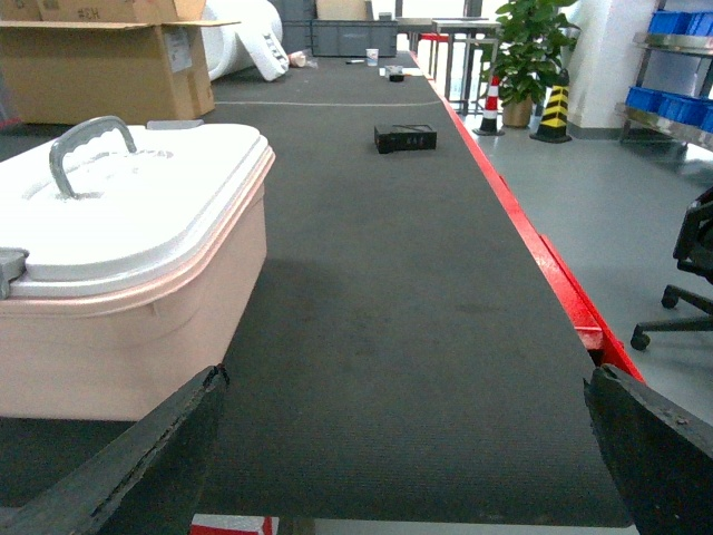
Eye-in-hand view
<question>Does the camera see the spot at pixel (205, 389) from a shorter distance than the spot at pixel (499, 414)?</question>
<answer>Yep</answer>
<question>Range to the spot at pixel (254, 381)?</question>
<answer>40.1 cm</answer>
<question>Give me the range from the camera to the spot at pixel (518, 255).</question>
<answer>60.6 cm</answer>
<question>Checking: how far is the spot at pixel (345, 204) from my camera right now?</question>
<answer>76.3 cm</answer>
<question>distance from camera to the spot at pixel (276, 451)?</question>
<answer>34.5 cm</answer>
<question>Depth reading at the spot at pixel (666, 410)?</question>
<answer>7.9 cm</answer>
